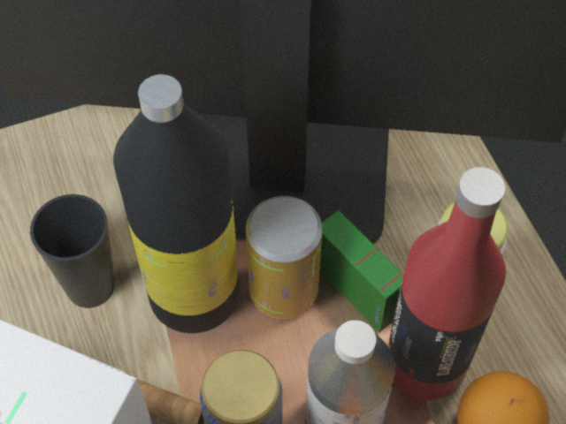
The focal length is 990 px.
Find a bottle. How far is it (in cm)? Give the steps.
Pixel: (348, 376)
Edges: (308, 372), (394, 372)
Size in pixels = 394 - 308 = 86 px
True size ≈ 6.8 cm
Distance from the camera = focal length * true size / size in pixels = 990 * 6.8 / 86 = 78.3 cm
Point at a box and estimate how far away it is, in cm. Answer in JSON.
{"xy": [359, 270], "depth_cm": 88.4}
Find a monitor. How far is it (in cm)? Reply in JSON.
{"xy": [346, 81], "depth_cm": 88.5}
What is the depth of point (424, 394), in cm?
88.7
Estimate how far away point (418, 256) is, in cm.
74.5
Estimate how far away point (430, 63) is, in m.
0.853
